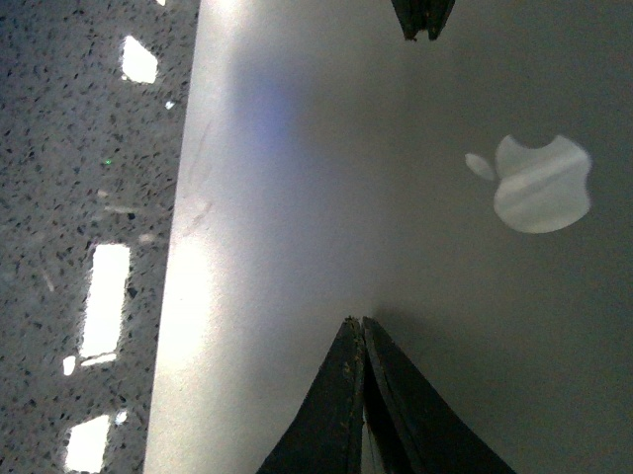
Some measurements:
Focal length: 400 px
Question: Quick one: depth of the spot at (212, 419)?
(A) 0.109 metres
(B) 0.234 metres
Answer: (A)

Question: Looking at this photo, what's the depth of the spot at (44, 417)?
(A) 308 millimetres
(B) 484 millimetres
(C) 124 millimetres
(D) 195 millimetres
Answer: (C)

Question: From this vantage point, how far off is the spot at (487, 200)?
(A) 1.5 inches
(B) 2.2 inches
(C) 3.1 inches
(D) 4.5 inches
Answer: (D)

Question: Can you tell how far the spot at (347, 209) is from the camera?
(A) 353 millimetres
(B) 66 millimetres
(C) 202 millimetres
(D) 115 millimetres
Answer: (D)

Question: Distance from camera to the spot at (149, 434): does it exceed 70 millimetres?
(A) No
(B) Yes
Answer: (B)

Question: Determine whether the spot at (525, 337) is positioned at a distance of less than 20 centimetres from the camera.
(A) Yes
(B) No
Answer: (A)

